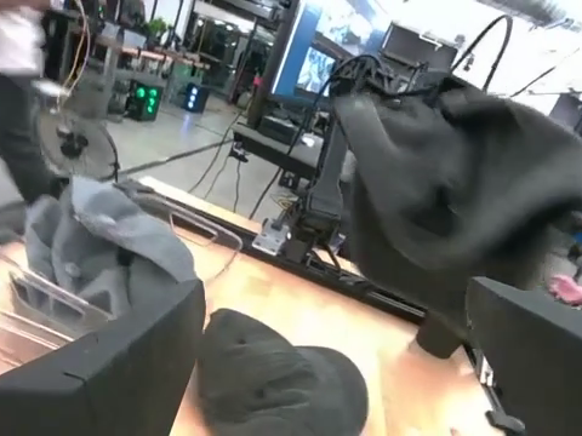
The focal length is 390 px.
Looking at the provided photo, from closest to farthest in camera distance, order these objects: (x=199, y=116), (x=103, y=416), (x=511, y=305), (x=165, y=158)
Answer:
1. (x=103, y=416)
2. (x=511, y=305)
3. (x=165, y=158)
4. (x=199, y=116)

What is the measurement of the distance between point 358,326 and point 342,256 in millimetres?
277

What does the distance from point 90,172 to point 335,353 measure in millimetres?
2578

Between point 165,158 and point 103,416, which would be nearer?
point 103,416

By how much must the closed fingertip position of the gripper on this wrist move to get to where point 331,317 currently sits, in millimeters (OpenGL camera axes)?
(57, -148, -547)

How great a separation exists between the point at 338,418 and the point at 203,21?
239.46 inches

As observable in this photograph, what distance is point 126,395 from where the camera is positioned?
6.9 cm

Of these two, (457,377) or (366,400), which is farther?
(457,377)

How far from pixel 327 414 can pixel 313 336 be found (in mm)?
201

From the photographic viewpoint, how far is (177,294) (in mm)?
95

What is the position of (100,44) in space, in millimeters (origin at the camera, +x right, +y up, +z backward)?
(-2191, 1997, -4513)

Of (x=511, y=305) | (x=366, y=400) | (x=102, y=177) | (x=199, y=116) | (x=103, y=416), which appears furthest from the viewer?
(x=199, y=116)

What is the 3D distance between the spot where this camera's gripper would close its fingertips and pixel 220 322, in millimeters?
345

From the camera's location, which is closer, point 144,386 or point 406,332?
point 144,386

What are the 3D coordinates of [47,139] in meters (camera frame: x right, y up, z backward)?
(-1.553, 0.499, -2.510)

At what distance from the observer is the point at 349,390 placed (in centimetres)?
44.6

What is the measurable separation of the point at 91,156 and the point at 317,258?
7.520 feet

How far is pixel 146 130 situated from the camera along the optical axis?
4784 millimetres

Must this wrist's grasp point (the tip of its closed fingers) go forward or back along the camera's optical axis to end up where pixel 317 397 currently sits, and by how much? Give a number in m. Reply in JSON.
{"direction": "forward", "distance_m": 0.279}

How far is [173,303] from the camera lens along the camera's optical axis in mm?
89

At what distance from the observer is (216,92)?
19.301 feet

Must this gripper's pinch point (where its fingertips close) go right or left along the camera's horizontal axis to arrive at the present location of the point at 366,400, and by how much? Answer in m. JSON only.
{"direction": "right", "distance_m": 0.077}

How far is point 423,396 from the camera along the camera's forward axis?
0.548 m

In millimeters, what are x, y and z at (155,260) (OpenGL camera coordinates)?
(-120, -38, -348)

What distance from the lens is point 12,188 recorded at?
2.464m

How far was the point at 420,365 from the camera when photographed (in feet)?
2.036

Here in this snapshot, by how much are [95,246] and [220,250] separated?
0.340 metres
